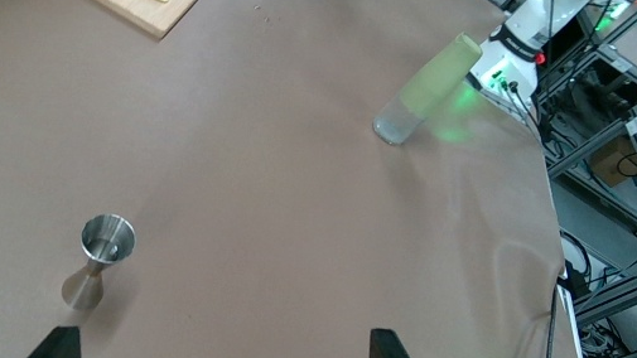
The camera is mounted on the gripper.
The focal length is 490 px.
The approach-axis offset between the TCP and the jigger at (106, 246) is 27.1 centimetres.
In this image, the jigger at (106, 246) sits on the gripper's left.
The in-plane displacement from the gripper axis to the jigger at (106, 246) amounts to 12.7 centimetres left and 4.6 centimetres down.
